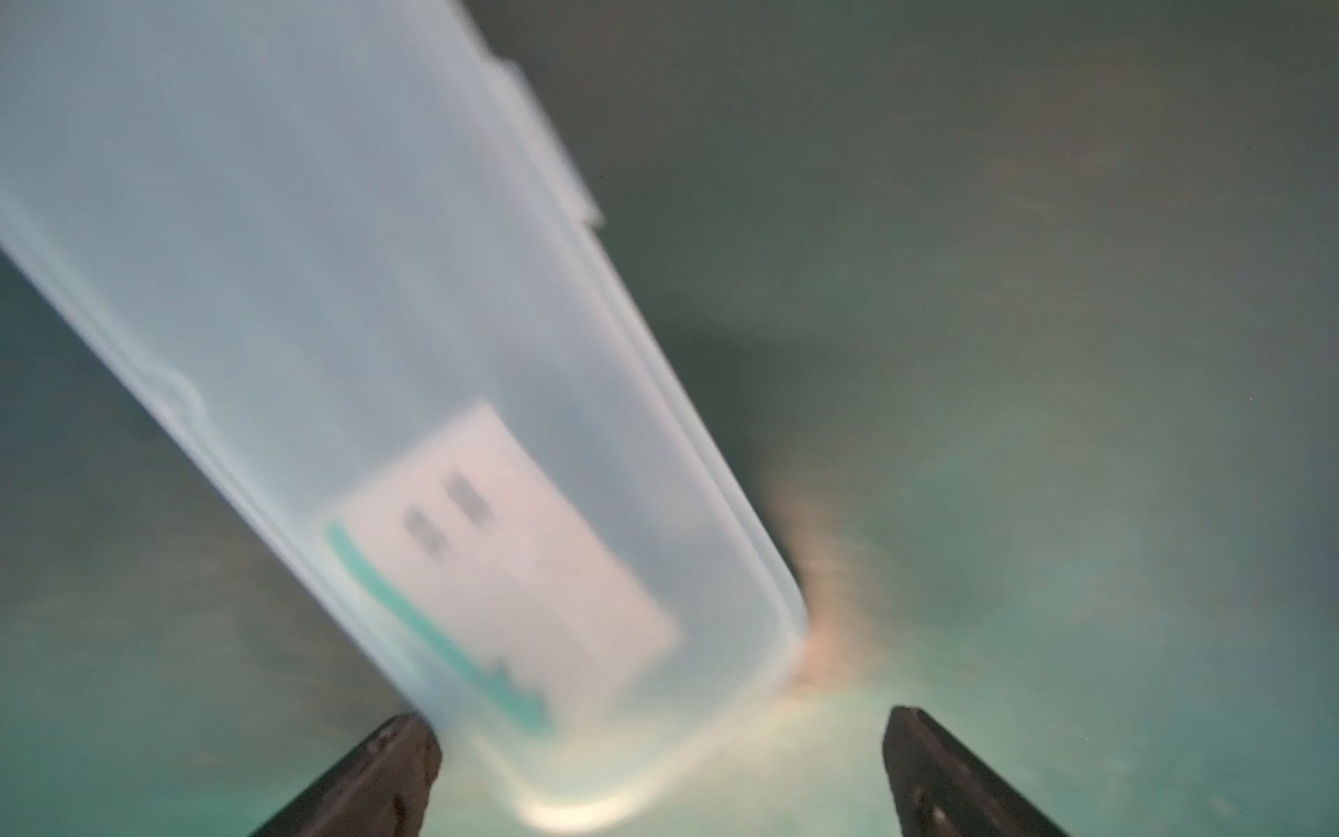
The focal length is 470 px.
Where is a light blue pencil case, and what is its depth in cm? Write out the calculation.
Position in the image: (407, 347)
Opposite edges: (225, 498), (581, 181)
Size in pixels = sqrt((581 - 225)**2 + (498 - 181)**2) = 477 px
Real size ~ 9.0 cm
Distance = focal length * real size / size in pixels = 470 * 9.0 / 477 = 8.9 cm
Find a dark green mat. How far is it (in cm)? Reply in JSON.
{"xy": [1049, 362], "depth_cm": 11.5}
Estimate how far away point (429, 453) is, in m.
0.10
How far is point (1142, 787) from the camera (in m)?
0.15
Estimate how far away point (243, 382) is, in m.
0.09
